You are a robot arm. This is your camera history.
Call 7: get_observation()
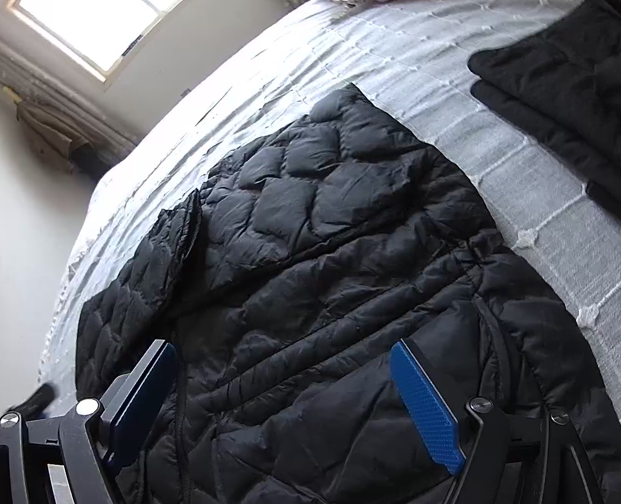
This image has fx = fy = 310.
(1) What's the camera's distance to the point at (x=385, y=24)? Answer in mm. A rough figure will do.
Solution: 492
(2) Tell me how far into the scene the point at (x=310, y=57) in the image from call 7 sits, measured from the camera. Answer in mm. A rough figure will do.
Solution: 591
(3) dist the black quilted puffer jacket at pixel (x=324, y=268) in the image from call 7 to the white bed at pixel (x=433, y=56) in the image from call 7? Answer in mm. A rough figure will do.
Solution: 348
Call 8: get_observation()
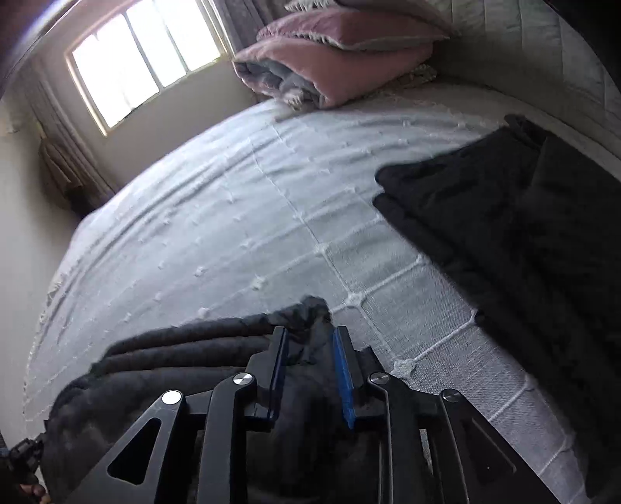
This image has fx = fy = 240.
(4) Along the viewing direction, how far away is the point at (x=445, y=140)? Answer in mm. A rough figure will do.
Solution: 311
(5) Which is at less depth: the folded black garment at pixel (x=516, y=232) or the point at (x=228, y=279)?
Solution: folded black garment at pixel (x=516, y=232)
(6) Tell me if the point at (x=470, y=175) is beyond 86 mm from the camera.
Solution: Yes.
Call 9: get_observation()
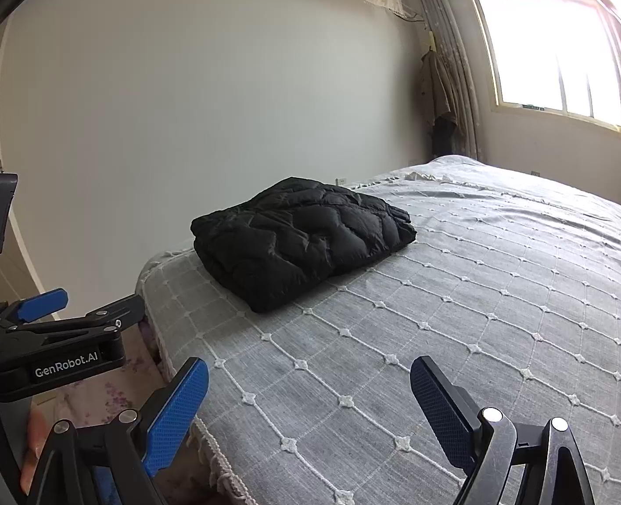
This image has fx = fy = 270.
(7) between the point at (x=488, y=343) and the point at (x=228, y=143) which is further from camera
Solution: point at (x=228, y=143)
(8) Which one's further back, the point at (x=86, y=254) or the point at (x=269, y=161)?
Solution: point at (x=269, y=161)
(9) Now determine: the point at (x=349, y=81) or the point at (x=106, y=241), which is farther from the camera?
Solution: point at (x=349, y=81)
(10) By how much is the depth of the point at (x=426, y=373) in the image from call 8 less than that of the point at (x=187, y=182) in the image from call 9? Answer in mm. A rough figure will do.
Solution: 1017
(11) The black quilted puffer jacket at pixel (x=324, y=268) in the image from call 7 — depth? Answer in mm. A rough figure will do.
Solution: 234
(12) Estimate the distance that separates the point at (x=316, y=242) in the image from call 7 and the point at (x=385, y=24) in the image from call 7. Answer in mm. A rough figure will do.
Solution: 538
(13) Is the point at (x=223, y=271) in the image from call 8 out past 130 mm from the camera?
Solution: Yes.
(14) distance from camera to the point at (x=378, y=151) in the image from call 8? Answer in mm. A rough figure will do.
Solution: 340
